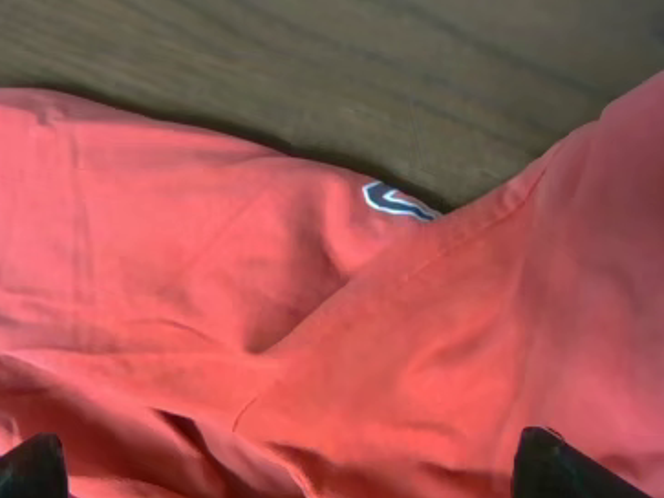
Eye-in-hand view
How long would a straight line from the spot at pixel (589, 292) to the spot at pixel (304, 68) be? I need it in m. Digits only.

0.144

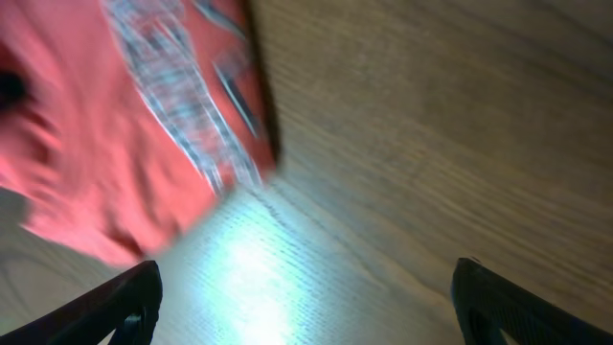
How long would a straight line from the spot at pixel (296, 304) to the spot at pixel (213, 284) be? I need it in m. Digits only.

0.082

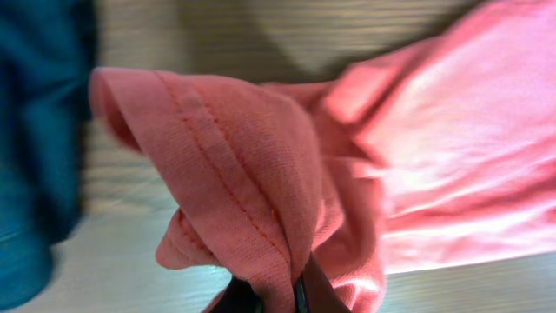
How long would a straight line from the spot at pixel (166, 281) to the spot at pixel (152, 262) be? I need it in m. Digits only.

0.019

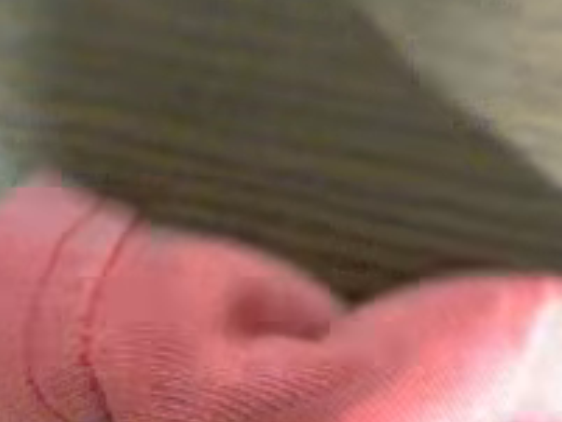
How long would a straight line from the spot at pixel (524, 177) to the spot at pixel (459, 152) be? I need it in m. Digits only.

0.015

